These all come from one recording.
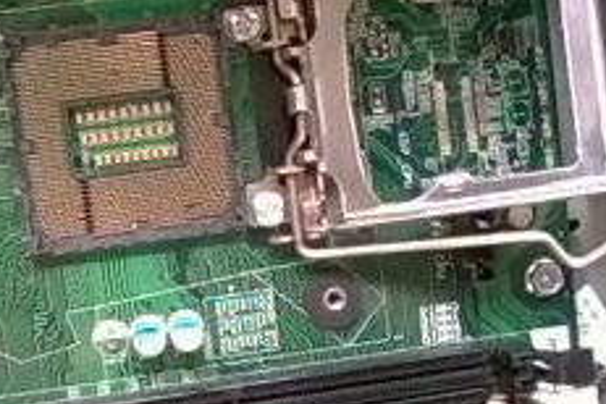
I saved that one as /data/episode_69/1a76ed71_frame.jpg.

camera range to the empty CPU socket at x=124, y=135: 20.2cm
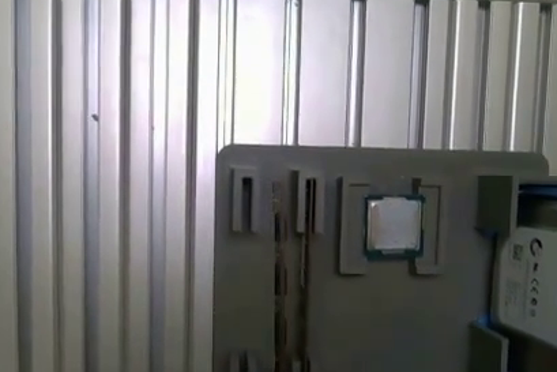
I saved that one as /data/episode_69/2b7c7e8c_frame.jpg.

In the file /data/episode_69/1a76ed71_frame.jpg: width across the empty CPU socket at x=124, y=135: 4.0cm
